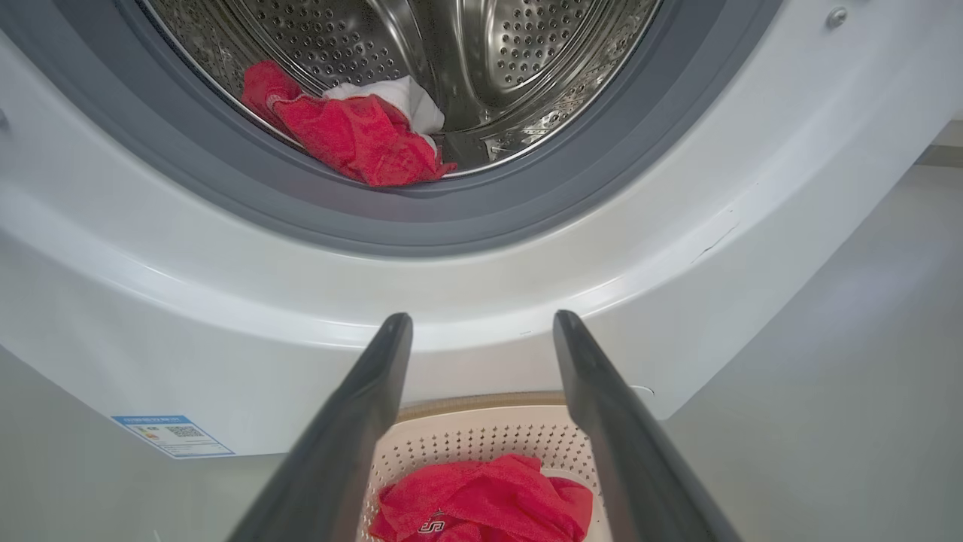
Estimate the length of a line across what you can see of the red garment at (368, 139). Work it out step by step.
Physical size ≈ 15.2 cm
Edges: (247, 70), (436, 178)
Size in pixels = sqrt((436 - 247)^2 + (178 - 70)^2) = 218 px
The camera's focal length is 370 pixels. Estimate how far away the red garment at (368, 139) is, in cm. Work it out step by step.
Distance = focal length * physical size / size in pixels = 370 * 15.2 / 218 = 25.8 cm
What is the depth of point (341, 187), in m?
0.242
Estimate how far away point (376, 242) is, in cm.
23.8
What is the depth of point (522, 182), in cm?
24.2
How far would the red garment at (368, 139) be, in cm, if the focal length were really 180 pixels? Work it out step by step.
Distance = focal length * physical size / size in pixels = 180 * 15.2 / 218 = 12.6 cm
